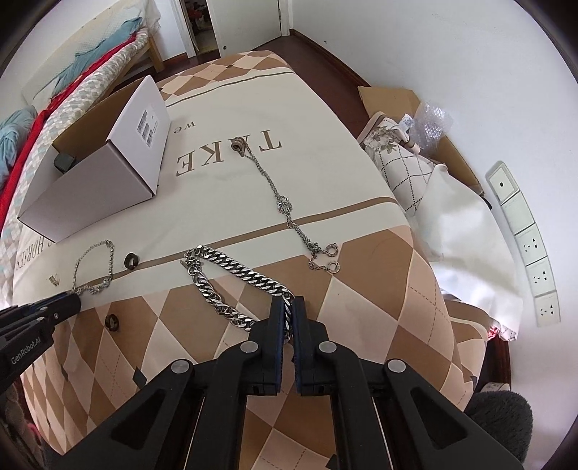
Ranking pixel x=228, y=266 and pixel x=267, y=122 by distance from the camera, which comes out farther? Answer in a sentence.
Checking pixel x=228, y=266 against pixel x=267, y=122, the farther from the camera turns out to be pixel x=267, y=122.
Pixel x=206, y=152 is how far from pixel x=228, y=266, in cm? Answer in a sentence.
The 3D distance between pixel x=228, y=266 and pixel x=206, y=152 comes to 11.2cm.
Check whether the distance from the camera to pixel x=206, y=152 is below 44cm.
Yes.
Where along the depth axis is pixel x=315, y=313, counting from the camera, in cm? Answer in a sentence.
Along the camera's viewing axis, pixel x=315, y=313 is 12.8cm out.
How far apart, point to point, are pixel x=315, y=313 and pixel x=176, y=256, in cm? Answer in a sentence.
The estimated distance from pixel x=176, y=256 to pixel x=315, y=313 is 10.3cm.
